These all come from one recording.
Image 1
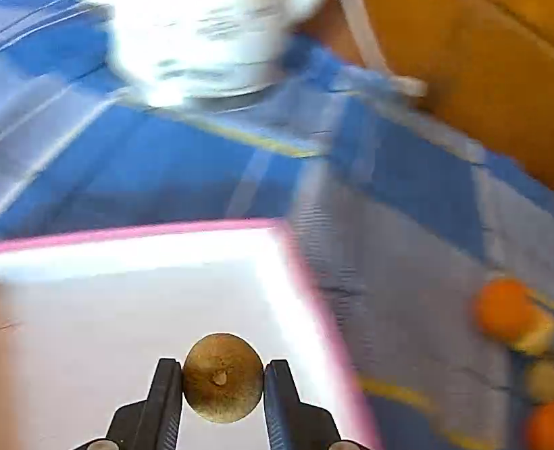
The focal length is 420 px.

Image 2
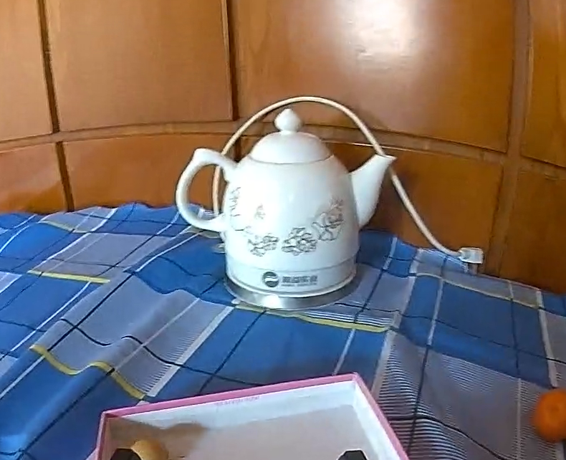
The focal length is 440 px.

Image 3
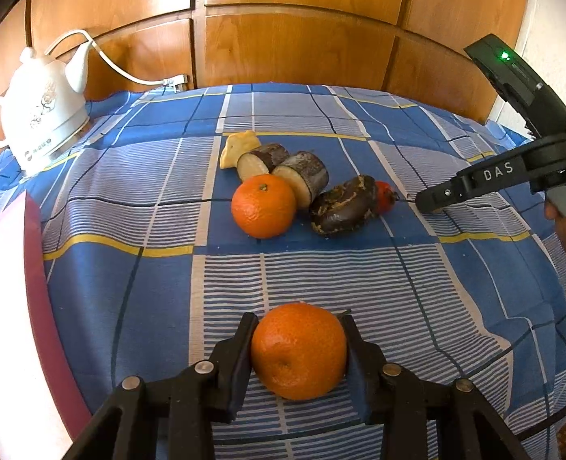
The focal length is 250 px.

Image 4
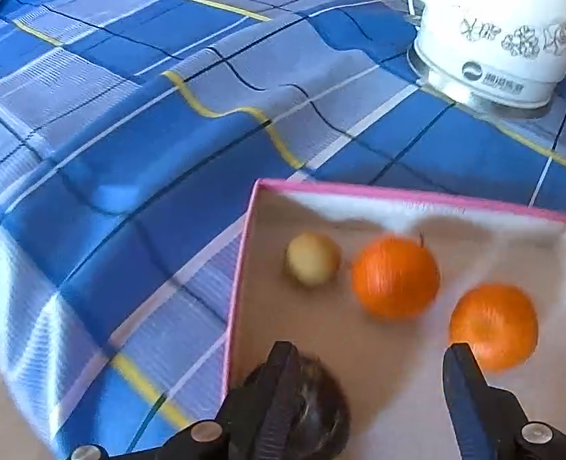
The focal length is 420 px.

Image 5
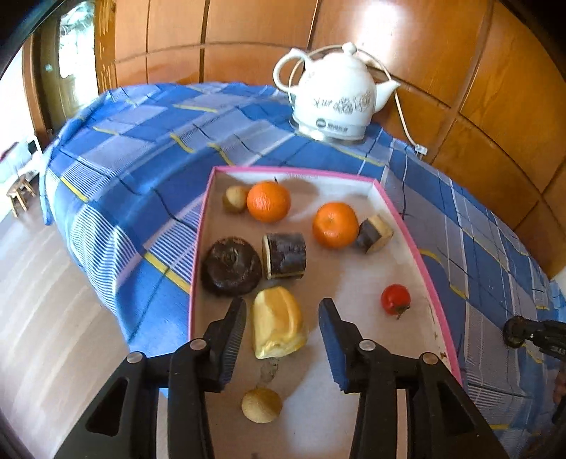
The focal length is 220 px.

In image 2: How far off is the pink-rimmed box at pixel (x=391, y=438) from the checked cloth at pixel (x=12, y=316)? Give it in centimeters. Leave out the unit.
44
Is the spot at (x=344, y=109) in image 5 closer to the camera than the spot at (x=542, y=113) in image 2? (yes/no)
Yes.
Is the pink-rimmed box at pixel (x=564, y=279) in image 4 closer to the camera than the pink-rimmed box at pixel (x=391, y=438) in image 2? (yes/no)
Yes.
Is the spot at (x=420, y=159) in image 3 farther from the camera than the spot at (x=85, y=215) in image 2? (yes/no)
No.
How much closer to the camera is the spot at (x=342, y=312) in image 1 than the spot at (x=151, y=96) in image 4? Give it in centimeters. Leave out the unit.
6
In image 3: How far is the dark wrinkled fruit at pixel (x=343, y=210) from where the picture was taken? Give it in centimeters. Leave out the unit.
14
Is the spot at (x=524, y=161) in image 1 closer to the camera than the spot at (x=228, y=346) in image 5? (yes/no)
No.
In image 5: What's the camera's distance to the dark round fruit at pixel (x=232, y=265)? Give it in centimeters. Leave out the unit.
15
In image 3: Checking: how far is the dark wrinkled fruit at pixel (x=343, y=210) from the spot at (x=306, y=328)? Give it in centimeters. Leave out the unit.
8
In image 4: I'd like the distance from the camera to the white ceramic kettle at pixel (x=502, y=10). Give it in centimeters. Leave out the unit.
26
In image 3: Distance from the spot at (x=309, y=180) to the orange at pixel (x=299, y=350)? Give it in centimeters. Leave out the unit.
10
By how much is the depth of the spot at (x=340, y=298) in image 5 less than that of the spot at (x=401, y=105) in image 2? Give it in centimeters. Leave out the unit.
38
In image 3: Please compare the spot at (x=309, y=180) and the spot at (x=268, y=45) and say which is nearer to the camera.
spot at (x=309, y=180)
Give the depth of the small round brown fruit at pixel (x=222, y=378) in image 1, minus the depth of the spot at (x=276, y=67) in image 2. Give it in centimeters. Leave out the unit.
-49
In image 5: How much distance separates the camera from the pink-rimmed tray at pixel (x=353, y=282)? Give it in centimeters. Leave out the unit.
18
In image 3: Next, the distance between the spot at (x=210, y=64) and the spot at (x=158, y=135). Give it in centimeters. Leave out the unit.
24
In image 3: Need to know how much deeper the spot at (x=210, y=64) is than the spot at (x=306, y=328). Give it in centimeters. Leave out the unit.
30
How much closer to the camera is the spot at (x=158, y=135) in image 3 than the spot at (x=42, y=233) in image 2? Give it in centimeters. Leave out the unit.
45
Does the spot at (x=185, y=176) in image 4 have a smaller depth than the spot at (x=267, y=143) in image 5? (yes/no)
Yes.
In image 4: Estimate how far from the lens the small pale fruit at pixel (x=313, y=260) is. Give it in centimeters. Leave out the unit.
18
